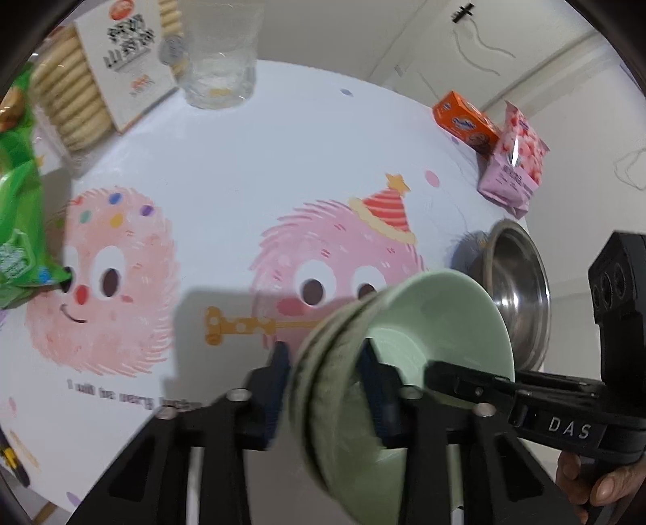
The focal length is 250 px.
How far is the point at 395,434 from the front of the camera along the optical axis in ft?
0.207

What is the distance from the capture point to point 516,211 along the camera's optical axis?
328 millimetres

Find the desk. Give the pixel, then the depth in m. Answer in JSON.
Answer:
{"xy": [282, 140], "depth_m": 0.205}

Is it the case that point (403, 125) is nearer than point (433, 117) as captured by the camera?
Yes

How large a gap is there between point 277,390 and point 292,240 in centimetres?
13.0

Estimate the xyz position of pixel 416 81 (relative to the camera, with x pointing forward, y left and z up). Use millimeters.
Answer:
(1245, -659, 1443)

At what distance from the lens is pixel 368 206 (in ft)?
0.723

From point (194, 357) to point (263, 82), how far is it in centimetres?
29.2

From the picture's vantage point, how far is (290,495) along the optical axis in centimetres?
14.8

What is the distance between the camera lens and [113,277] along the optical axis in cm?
13.6

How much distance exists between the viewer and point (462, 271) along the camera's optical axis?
0.822 ft

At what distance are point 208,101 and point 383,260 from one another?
9.23 inches

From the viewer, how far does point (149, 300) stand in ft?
0.475

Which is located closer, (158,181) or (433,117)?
(158,181)

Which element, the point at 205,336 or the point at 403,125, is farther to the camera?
the point at 403,125

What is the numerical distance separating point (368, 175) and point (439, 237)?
101mm

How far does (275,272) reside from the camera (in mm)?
181

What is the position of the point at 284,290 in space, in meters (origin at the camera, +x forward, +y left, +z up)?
(0.181, 0.029, -0.005)
